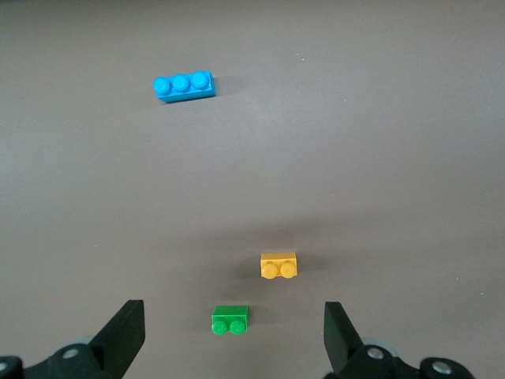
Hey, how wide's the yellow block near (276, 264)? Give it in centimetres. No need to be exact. 4 centimetres
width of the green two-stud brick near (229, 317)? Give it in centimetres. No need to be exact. 6 centimetres
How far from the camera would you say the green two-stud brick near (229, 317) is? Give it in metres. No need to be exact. 0.54 metres
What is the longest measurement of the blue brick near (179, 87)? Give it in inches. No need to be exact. 4 inches
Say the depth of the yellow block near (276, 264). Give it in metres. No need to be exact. 0.54 metres
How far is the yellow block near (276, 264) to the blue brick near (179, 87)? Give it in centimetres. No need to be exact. 34 centimetres
